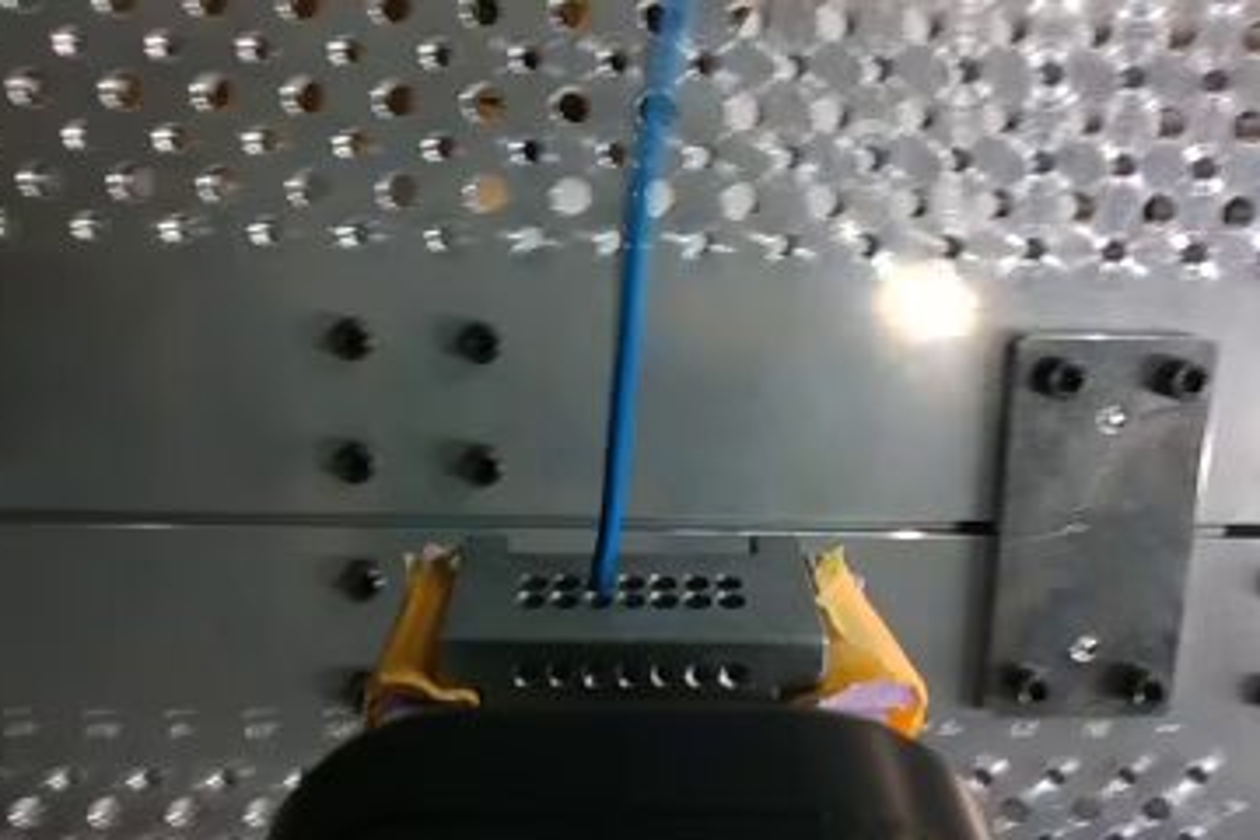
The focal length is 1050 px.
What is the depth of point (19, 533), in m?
0.257
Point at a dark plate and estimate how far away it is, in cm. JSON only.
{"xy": [1100, 516], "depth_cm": 26.4}
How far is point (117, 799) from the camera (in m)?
0.274
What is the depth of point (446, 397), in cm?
25.5
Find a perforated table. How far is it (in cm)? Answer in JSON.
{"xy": [127, 400], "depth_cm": 25.1}
